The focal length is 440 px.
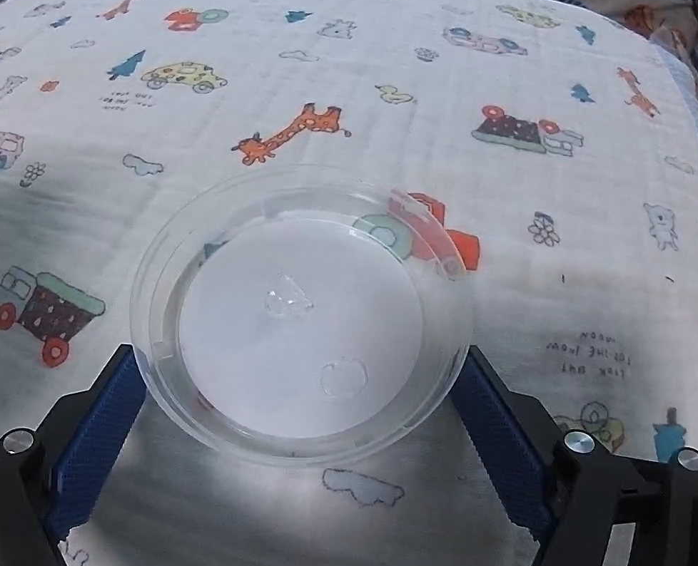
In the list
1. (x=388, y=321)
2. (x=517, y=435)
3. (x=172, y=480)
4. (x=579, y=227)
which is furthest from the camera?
(x=579, y=227)

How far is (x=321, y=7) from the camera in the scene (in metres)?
0.246

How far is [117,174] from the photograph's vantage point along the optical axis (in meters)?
0.161

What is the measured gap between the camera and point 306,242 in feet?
0.476

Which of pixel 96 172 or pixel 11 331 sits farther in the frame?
pixel 96 172

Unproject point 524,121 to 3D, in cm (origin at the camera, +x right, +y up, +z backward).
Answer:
(8.6, 7.5, -19.0)

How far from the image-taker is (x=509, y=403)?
9.3 centimetres

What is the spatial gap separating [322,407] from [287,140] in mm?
110

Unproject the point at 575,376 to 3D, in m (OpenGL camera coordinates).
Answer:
(0.073, -0.031, -0.125)

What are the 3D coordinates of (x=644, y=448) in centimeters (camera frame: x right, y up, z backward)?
(9.6, -5.6, -11.2)

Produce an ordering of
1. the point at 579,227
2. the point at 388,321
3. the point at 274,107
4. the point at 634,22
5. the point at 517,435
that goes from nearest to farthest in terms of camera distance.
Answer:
the point at 517,435
the point at 388,321
the point at 579,227
the point at 274,107
the point at 634,22

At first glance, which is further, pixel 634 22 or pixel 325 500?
pixel 634 22

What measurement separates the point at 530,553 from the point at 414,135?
162 mm

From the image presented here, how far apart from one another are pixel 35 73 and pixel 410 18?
0.249 m

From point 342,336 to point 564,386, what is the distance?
0.235 ft

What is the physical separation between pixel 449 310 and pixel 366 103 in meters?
0.107

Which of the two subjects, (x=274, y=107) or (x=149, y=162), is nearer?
(x=149, y=162)

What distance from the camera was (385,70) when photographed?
0.205m

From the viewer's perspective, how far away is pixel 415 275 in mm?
142

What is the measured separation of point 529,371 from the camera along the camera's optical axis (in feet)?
0.414

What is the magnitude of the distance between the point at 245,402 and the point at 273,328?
2.4cm

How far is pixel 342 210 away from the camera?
152 mm

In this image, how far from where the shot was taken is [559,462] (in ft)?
0.245
